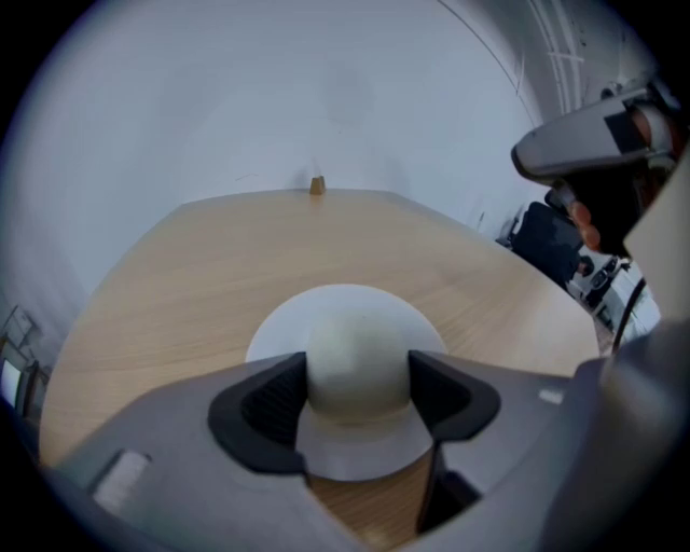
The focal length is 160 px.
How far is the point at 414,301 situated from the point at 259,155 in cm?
68.0

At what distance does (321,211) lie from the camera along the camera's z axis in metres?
0.381

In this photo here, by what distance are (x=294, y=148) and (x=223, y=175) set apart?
28.2 cm

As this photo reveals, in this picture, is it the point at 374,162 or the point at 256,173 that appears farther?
the point at 374,162

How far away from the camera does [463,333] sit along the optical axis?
0.145 metres

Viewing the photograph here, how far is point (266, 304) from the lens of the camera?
14.8cm

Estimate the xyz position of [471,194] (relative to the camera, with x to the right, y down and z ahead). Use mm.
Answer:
(1028, -674, 1103)

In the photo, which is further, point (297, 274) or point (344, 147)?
point (344, 147)

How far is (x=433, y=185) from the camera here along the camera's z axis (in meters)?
0.897

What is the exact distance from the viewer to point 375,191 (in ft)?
2.413

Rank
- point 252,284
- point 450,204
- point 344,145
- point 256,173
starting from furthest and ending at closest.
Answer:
point 450,204 > point 344,145 > point 256,173 > point 252,284

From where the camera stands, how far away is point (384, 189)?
77.8cm

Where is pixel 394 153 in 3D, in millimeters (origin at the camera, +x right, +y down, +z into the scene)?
(217, -594, 678)

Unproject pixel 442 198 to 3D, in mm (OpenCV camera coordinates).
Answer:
(652, -532, 995)

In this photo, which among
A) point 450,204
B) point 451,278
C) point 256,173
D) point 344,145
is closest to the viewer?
point 451,278

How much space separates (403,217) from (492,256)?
0.253 meters

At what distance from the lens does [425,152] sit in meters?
0.731

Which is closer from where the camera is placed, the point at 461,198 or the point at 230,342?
the point at 230,342

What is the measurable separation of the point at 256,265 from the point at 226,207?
1.066 ft

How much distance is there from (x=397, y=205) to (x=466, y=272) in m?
0.387

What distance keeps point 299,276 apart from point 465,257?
0.313 metres

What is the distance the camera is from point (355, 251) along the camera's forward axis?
9.73 inches

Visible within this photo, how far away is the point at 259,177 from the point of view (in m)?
0.518
